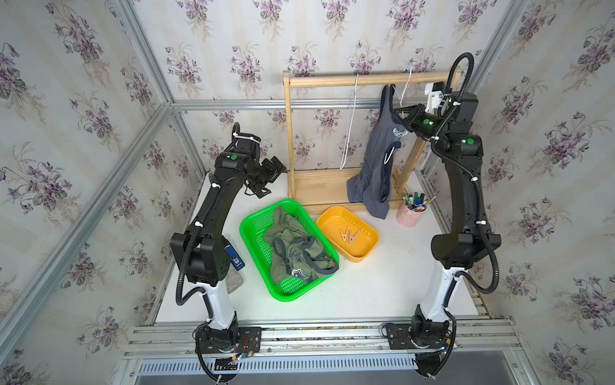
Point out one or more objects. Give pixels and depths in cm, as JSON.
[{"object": "green graphic tank top", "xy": [295, 253], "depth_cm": 83.5}, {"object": "yellow plastic tray", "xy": [348, 235], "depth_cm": 97.9}, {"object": "green perforated plastic basket", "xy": [253, 229], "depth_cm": 98.1}]
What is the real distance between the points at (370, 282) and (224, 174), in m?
0.646
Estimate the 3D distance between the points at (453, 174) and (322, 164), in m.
0.756
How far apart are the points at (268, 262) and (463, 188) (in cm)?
69.6
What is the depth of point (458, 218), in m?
0.529
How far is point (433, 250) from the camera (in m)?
0.606
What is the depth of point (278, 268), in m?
0.883
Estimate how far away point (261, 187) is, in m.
0.751
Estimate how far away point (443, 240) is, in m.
0.550
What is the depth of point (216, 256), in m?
0.476
